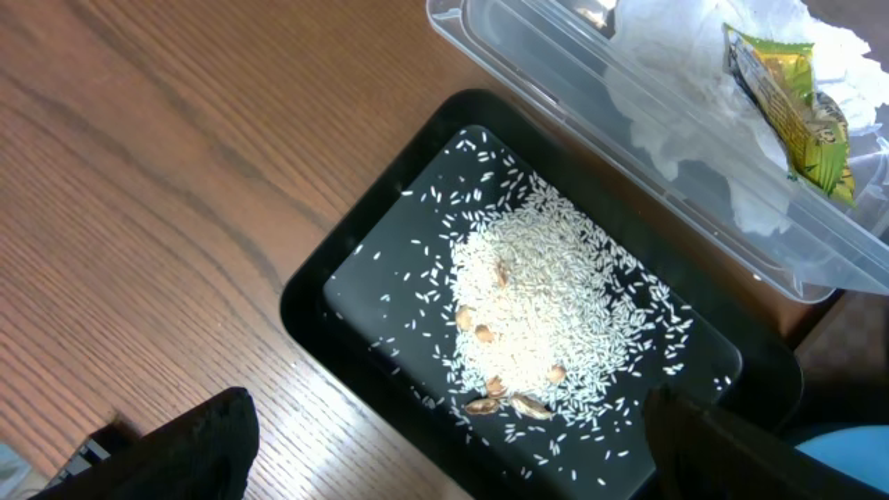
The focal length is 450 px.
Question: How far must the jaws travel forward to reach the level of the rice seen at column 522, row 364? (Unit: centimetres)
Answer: around 16.4 centimetres

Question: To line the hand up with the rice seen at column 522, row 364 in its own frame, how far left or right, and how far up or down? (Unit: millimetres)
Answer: 50 millimetres right, 127 millimetres down

